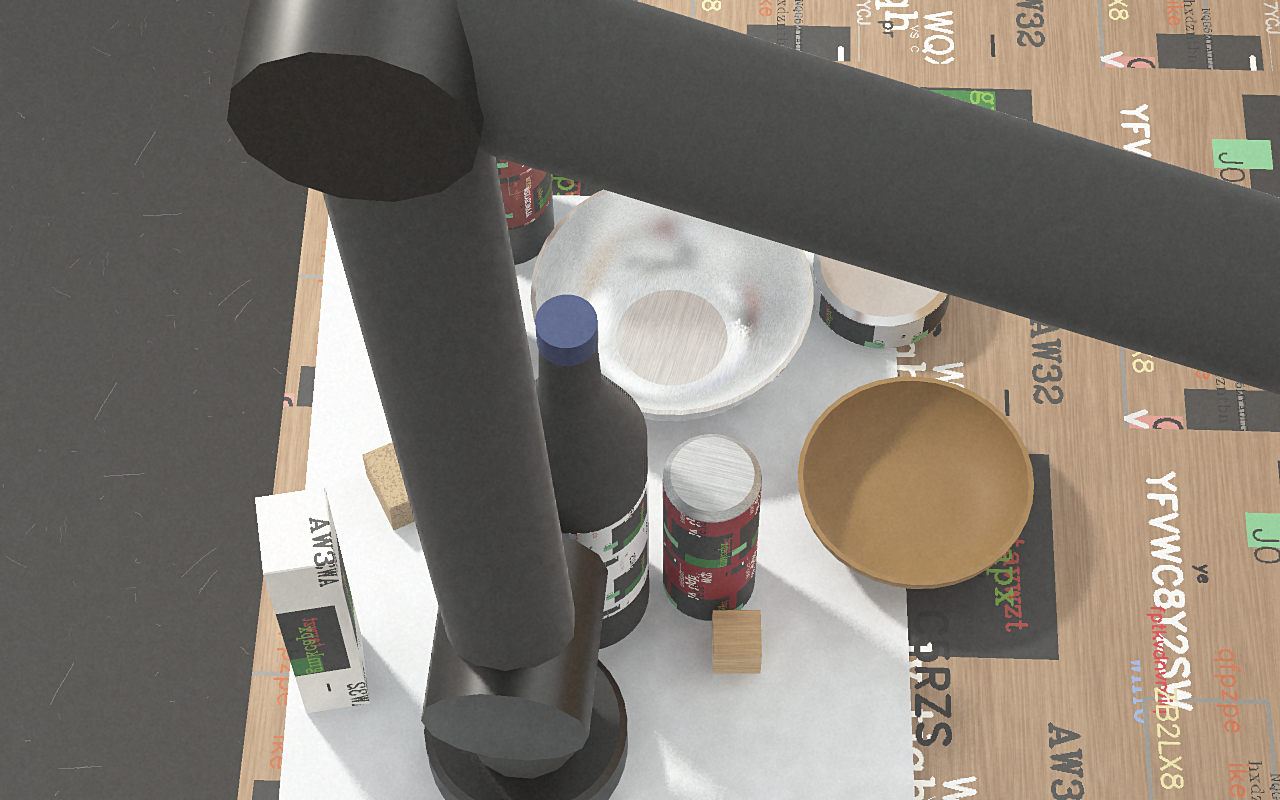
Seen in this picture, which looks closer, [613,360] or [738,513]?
[738,513]

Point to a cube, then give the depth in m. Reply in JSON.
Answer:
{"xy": [736, 641], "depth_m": 1.461}

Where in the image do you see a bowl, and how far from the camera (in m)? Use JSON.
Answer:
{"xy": [678, 302], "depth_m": 1.598}

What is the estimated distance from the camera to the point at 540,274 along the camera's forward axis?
155.0 cm

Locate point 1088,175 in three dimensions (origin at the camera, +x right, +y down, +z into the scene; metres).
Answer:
(0.150, -0.075, 0.871)

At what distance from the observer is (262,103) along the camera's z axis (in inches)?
33.88

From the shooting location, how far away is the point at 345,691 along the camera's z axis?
57.22 inches

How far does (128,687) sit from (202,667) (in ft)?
0.216

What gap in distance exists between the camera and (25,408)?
2.413 metres

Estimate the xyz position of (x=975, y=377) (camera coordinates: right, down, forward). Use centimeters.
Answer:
(20.3, -1.4, 157.7)

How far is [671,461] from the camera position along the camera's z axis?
1397 millimetres

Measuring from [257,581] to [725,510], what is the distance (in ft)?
3.356

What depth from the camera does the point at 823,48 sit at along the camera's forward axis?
1.699 m

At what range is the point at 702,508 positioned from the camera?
1382mm

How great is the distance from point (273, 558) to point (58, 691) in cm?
102.4

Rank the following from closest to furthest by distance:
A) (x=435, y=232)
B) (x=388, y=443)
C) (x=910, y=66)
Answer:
(x=435, y=232) → (x=388, y=443) → (x=910, y=66)

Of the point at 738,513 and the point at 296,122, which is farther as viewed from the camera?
the point at 738,513

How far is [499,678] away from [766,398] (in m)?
0.347

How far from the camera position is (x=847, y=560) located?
4.835 ft
